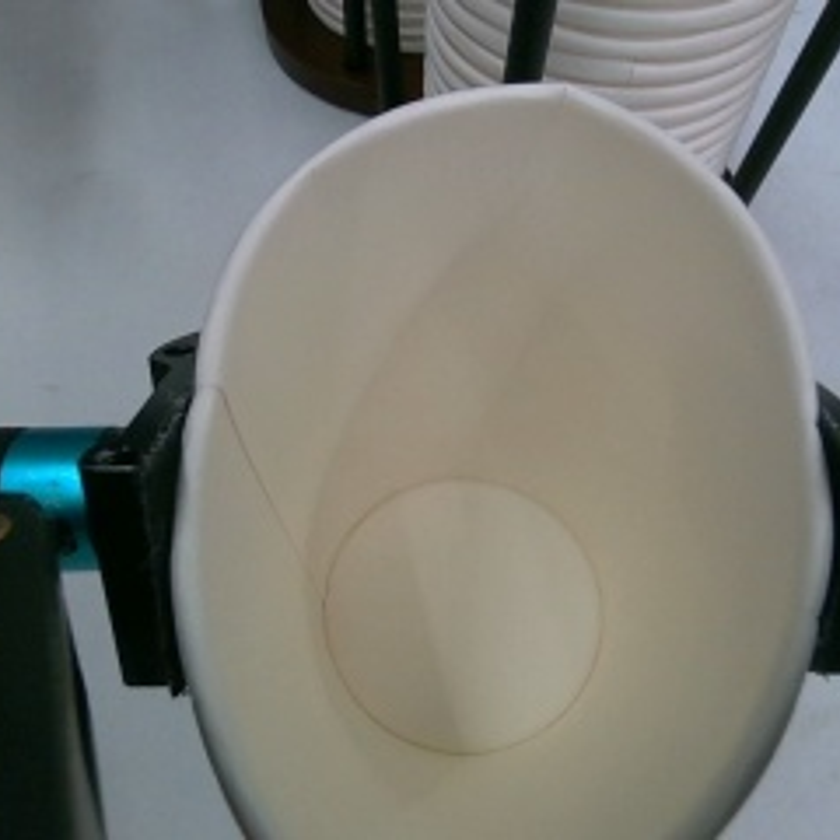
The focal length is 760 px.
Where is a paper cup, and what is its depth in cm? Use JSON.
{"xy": [491, 509], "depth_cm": 13.6}
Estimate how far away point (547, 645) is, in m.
0.124
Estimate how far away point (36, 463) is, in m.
0.080
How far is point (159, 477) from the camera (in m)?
0.076
